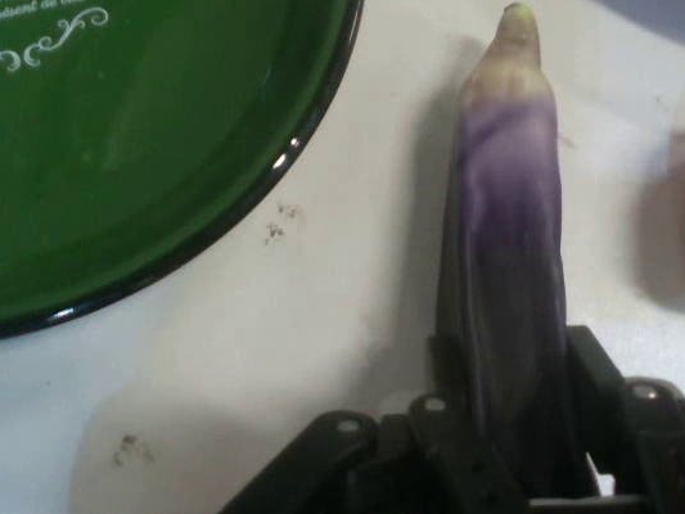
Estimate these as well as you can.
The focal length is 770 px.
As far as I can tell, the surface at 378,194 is 23.3 cm from the camera.
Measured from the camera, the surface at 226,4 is 23.2 cm away.
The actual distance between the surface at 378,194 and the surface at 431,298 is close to 3.5 cm.
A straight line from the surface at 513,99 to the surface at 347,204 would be 6.1 cm long.
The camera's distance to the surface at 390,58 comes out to 24.1 cm.
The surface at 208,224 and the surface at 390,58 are 8.5 cm apart.
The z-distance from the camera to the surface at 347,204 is 23.2 cm.
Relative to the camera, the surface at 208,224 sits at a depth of 19.6 cm.
